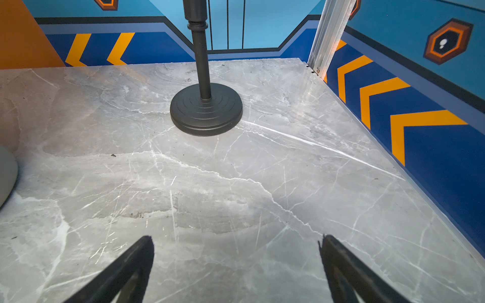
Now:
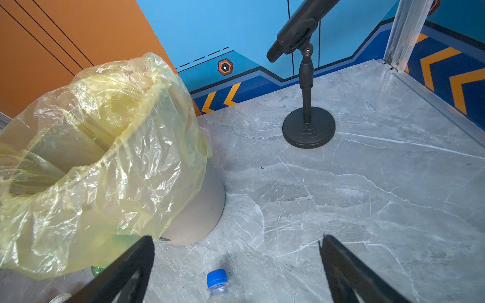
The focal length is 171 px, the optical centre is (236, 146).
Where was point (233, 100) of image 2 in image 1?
[122, 58]
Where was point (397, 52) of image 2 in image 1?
[319, 57]
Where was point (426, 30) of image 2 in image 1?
[345, 37]
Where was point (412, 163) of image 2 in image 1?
[320, 171]
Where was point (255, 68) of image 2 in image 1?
[156, 17]
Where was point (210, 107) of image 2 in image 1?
[81, 60]
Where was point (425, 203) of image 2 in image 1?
[329, 231]
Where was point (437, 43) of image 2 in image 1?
[354, 50]
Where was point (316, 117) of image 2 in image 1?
[218, 94]
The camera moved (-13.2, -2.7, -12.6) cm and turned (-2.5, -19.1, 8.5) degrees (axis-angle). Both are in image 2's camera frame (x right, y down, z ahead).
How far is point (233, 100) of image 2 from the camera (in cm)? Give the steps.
Same point in image 1: (122, 58)
Lens distortion: small, but non-square pixels can throw off triangulation
Depth by eye ≈ 56.9 cm
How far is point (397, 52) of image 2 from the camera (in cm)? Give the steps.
Same point in image 1: (319, 57)
Lens distortion: small, but non-square pixels can throw off triangulation
Depth by eye ≈ 45.3 cm
